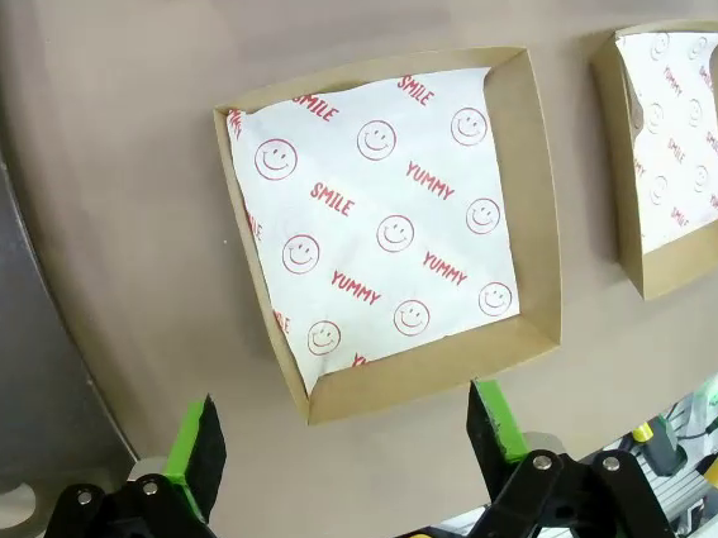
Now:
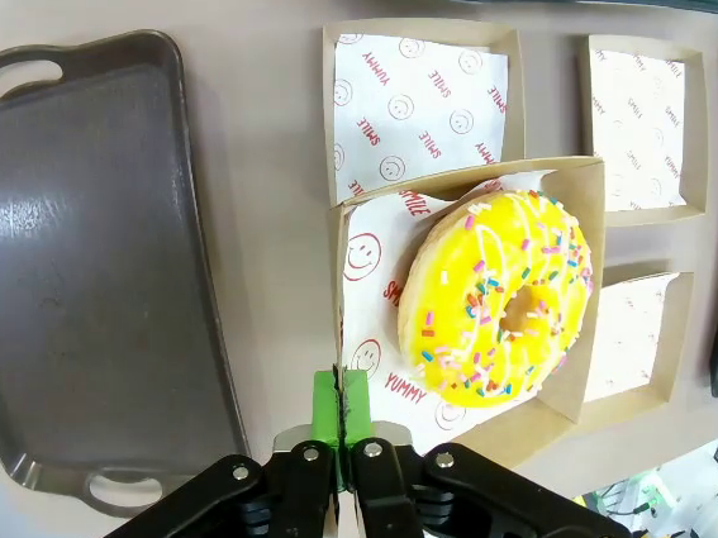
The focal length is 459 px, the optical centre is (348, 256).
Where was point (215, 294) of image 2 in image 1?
[20, 146]
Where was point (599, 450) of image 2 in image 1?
[680, 331]
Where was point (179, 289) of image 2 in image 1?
out of view
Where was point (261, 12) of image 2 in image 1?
out of view
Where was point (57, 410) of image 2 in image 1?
out of view
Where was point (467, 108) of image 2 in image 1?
out of view
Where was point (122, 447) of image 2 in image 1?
out of view
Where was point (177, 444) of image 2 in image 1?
[29, 422]
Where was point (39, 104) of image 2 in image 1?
out of view
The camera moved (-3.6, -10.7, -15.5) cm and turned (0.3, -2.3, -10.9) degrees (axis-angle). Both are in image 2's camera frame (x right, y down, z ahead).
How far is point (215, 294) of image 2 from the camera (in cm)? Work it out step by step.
In image 1: (20, 146)
Lens distortion: too large to triangulate
Estimated depth ≈ 33.5 cm
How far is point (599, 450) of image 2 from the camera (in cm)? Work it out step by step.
In image 1: (680, 331)
Lens distortion: too large to triangulate
Estimated depth ≈ 41.1 cm
